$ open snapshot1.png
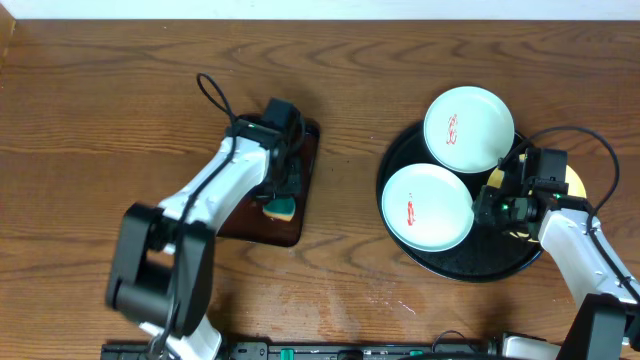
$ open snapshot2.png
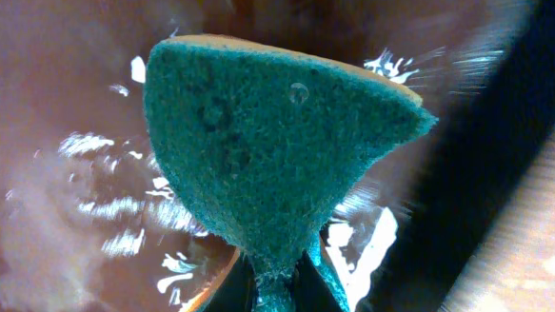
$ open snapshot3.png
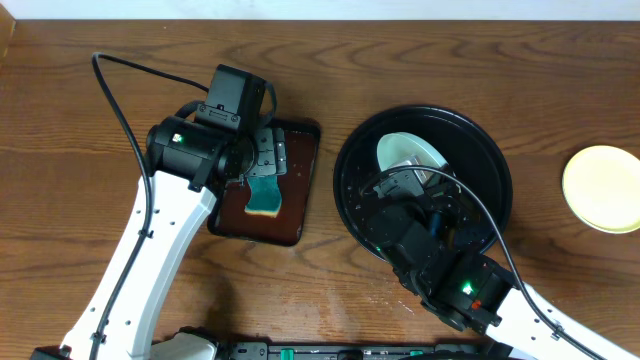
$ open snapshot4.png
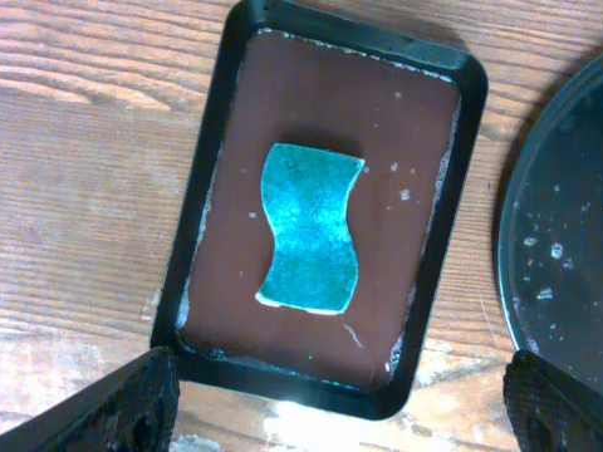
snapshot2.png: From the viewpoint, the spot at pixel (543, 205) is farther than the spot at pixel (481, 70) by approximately 3 centimetres.
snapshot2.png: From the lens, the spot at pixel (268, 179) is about 7 centimetres away.
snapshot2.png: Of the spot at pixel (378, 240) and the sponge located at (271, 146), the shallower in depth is the sponge located at (271, 146).
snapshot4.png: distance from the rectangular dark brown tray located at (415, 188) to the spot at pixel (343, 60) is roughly 11 centimetres
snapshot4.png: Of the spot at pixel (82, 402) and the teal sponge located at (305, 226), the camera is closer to the spot at pixel (82, 402).
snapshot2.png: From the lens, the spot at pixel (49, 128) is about 11 centimetres away.
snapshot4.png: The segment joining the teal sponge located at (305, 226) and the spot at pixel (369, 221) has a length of 6 centimetres.
